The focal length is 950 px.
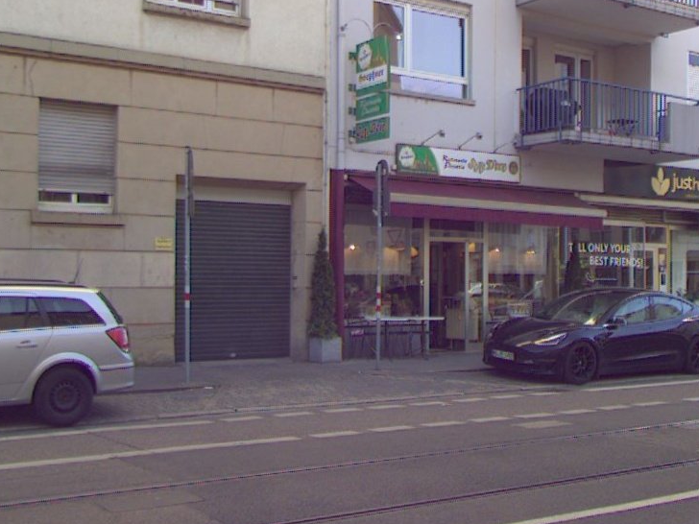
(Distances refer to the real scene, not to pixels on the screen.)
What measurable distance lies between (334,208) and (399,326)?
2.69 m

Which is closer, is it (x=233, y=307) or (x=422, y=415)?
(x=422, y=415)

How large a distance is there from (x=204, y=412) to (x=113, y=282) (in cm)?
446

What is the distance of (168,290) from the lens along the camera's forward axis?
15186 mm

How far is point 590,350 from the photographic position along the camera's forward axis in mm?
14767

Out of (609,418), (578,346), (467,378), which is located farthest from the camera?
(578,346)

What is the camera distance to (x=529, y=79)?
18596 mm

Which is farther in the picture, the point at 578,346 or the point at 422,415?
the point at 578,346

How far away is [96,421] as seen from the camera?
1015cm

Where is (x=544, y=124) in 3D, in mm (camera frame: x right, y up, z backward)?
(4124, 2785, -19874)

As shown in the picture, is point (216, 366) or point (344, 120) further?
point (344, 120)

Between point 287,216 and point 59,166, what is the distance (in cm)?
402

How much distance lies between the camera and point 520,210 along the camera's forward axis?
18066 millimetres

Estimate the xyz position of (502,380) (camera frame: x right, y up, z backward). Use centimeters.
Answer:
(226, -168, -1390)

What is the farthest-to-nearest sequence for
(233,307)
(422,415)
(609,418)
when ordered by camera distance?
(233,307), (422,415), (609,418)

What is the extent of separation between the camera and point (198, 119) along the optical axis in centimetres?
1538

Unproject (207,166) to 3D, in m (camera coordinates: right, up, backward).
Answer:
(-2.31, 1.50, -15.49)

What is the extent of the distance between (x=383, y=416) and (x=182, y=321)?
4453mm

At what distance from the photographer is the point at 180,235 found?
13.3 m

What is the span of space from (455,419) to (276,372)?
492 centimetres

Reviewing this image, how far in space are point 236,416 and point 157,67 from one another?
6.79 m

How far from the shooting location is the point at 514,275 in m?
21.1

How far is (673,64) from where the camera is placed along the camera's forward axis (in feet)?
71.5
